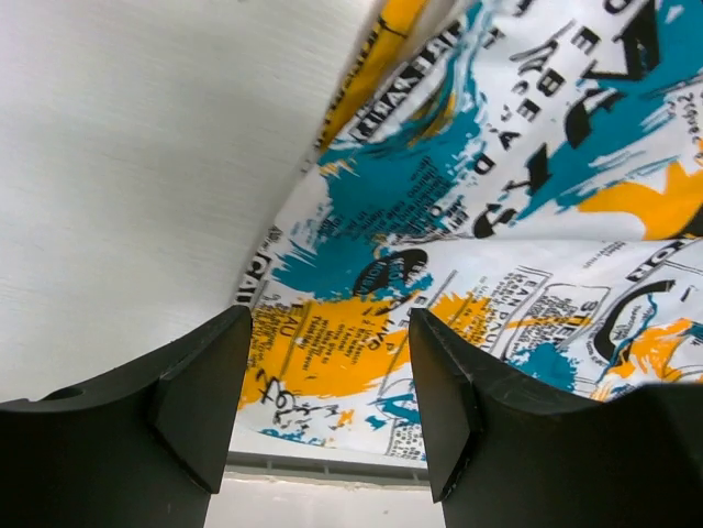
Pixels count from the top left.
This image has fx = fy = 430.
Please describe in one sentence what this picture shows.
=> The picture shows a piece of white fabric printed with teal and orange patches and black lettering, lying on a pale surface beyond two black gripper fingers.
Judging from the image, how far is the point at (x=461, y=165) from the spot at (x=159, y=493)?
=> Roughly 155 mm.
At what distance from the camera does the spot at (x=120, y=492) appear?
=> It's about 68 mm away.
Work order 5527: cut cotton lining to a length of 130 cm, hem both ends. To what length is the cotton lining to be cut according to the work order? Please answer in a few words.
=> 130 cm
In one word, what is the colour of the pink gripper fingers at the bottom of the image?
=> Black
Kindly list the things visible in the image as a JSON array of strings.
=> ["printed fabric", "gripper fingers", "pale surface"]
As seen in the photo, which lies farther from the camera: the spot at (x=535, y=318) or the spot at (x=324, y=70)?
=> The spot at (x=535, y=318), it's more distant.
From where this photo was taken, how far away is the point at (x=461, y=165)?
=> It's about 180 mm away.
